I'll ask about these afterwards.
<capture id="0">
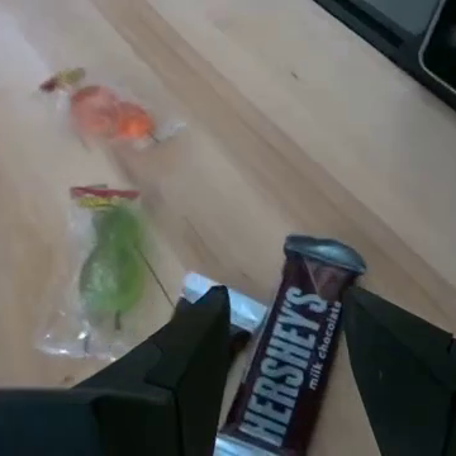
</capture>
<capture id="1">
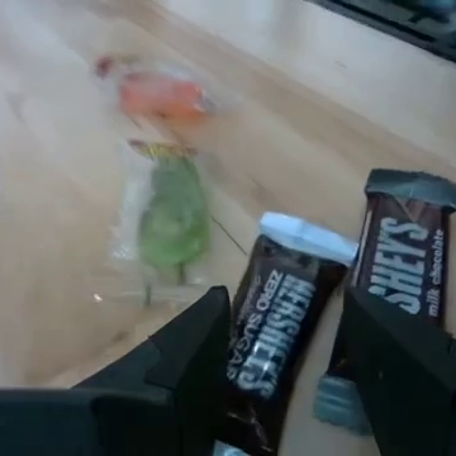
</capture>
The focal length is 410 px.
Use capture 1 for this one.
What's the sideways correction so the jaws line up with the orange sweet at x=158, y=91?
left by 54 mm
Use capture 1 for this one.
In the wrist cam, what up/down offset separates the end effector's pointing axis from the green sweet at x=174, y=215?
up by 10 mm
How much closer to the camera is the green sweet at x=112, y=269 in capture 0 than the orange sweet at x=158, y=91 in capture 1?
30 mm
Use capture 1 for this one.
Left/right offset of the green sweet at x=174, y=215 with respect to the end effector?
left by 38 mm
